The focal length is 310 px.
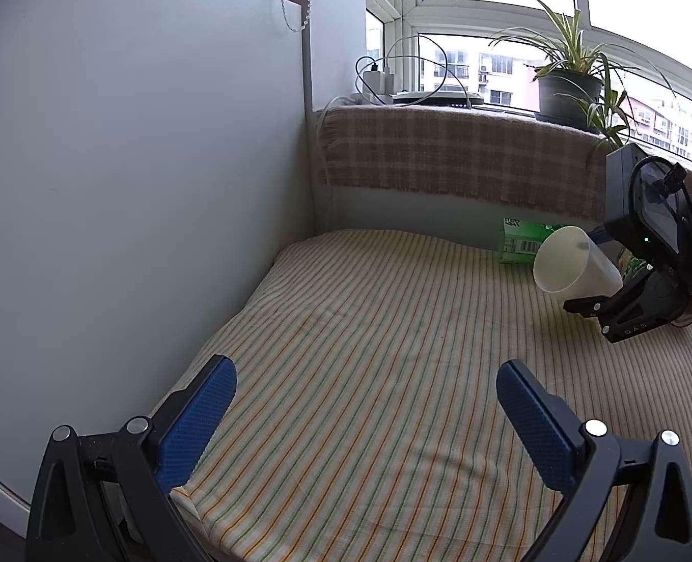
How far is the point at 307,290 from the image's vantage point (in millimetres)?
352

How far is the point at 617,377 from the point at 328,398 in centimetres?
27.0

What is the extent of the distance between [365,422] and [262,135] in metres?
0.371

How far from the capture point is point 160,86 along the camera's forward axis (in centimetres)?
21.3

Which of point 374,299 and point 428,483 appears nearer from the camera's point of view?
point 428,483

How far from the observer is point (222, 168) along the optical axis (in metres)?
0.328

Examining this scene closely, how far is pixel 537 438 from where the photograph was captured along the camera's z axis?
0.068m

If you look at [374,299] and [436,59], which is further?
[436,59]

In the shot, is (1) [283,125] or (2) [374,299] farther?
(1) [283,125]

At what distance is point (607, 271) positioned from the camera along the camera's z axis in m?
0.236

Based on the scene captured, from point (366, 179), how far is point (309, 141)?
12.0cm

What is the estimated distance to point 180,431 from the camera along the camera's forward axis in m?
0.067

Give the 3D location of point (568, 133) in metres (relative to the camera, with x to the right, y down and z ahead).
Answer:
(0.323, -0.215, 0.335)

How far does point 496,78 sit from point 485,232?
92.8 centimetres

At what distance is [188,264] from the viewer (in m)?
0.307

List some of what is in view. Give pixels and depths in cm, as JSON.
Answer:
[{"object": "plaid blanket", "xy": [455, 153], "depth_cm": 42.5}, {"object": "potted plant", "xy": [570, 87], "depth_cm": 37.4}, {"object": "striped cloth", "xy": [389, 357], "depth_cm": 26.3}, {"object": "white panel", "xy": [124, 204], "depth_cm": 21.6}]

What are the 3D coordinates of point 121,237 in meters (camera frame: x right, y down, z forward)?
(-0.196, -0.035, 0.220)

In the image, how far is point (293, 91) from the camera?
1.393ft
